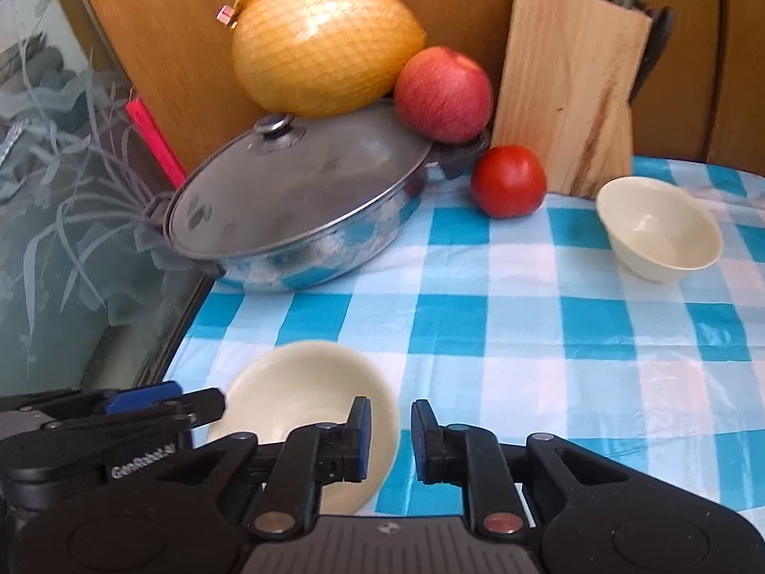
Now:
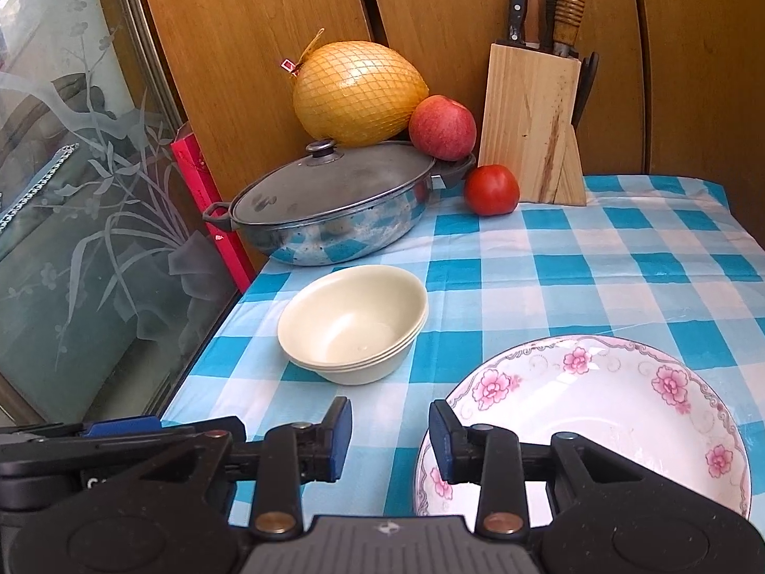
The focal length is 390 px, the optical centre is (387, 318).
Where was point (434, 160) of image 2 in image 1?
[430, 143]
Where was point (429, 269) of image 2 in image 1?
[417, 309]
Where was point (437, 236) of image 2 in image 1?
[431, 247]
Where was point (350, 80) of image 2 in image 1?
[304, 34]
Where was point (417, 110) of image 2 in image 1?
[406, 69]
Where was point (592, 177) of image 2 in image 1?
[638, 160]
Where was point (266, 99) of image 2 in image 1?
[217, 51]
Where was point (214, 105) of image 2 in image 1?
[159, 63]
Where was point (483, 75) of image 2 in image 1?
[504, 17]
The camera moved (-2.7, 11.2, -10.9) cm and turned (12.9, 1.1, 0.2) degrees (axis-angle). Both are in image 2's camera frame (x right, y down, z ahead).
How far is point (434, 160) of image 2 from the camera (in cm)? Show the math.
Match in image 1: (430, 143)
Lens distortion: too large to triangulate
Estimated depth ≈ 43.2 cm
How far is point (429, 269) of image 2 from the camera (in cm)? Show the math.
Match in image 1: (417, 309)
Lens distortion: small
With the camera's turn undone = (417, 309) rotated by (-12.9, -1.1, -0.2) degrees = (410, 398)
Parallax in y = 398 - 269 = 129 px
Pixels from centre = 398 - 318 = 80 px
Depth = (focal length * move down - pixels from centre * move ahead) / parallax = (390 * 11.2 - 80 * (-10.9)) / 129 = (4368 - (-872)) / 129 = 5240 / 129 = 40.6 cm
